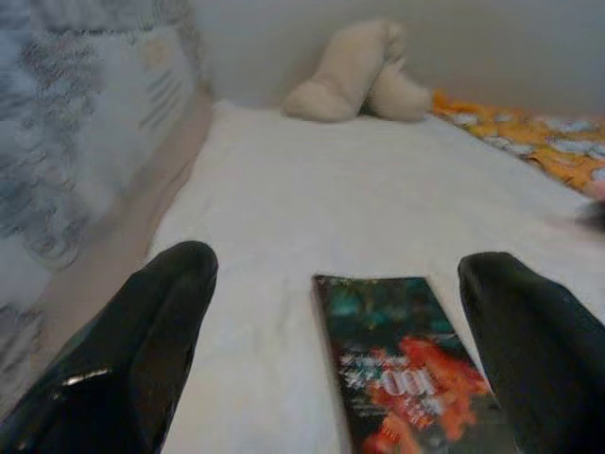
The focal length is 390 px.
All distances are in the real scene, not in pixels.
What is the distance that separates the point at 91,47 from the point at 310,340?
0.412 metres

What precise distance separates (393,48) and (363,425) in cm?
117.0

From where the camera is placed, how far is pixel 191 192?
0.678 meters

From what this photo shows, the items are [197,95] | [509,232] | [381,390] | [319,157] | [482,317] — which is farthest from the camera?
[197,95]

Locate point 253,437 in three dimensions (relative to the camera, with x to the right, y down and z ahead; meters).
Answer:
(-0.038, 0.160, 0.293)

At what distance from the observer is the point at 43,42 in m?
0.351

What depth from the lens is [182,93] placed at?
913 millimetres

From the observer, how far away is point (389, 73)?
47.59 inches

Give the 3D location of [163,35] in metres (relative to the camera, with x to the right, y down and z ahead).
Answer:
(-0.290, -0.396, 0.788)

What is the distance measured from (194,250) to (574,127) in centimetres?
152.9

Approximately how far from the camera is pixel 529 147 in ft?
3.365

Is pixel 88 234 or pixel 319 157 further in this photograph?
pixel 319 157

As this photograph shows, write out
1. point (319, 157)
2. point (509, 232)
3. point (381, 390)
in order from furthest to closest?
point (319, 157), point (509, 232), point (381, 390)

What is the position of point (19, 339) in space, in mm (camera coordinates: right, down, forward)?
(-197, 77, 266)

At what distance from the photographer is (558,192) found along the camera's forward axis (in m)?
0.782

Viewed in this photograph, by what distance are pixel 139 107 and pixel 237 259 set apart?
11.72 inches

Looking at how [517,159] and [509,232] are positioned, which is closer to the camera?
[509,232]

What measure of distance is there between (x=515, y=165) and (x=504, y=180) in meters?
0.115

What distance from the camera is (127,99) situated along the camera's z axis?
542 millimetres

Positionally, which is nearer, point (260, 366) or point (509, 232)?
point (260, 366)

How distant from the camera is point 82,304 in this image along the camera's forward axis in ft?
1.122

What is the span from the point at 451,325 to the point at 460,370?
0.057 m

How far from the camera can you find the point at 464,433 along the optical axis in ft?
0.978
